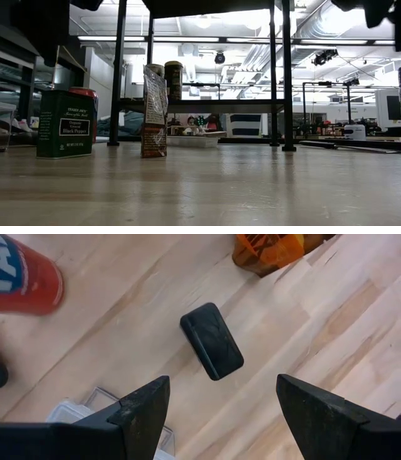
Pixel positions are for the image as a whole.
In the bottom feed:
Q1. Still short of the black rectangular pepper tin at pixel [212, 341] after the jaws advance 3.7 centimetres straight ahead? Yes or no?
A1. Yes

Q2. aligned with the black rectangular pepper tin at pixel [212, 341] within 2 centimetres? Yes or no?
A2. Yes

